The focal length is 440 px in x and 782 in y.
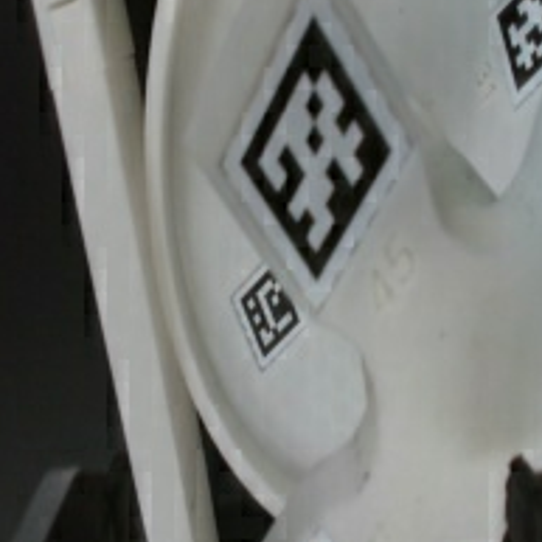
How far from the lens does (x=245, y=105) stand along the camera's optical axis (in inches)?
3.19

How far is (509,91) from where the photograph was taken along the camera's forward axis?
177 mm

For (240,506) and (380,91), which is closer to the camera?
(380,91)

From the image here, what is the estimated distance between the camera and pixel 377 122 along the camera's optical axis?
3.15 inches

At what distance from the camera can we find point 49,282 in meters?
0.221

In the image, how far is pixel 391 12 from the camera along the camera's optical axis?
17.6 cm

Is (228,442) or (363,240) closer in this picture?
(363,240)

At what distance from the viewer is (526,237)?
0.271 ft

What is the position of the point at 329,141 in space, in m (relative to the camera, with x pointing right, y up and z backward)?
(0.011, 0.013, -0.081)

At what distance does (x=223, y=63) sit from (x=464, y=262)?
50 millimetres

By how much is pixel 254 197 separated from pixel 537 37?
147mm

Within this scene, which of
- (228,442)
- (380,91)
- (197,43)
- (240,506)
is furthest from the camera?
(240,506)

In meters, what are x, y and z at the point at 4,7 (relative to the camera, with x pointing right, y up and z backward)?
(-0.115, 0.064, -0.196)

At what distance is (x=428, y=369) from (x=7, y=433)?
0.236m

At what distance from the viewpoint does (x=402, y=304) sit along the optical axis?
8.6 cm

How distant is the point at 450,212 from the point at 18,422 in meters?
0.236

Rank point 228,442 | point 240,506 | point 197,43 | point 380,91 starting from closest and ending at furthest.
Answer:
point 380,91 → point 197,43 → point 228,442 → point 240,506

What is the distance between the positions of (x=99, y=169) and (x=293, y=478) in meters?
0.119

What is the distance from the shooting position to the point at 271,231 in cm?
8.6

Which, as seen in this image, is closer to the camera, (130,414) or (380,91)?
(380,91)

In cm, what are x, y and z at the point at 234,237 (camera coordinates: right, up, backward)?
(-1.6, 0.9, -20.1)

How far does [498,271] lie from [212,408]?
14.4 centimetres

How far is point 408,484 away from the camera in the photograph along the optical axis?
0.094 m
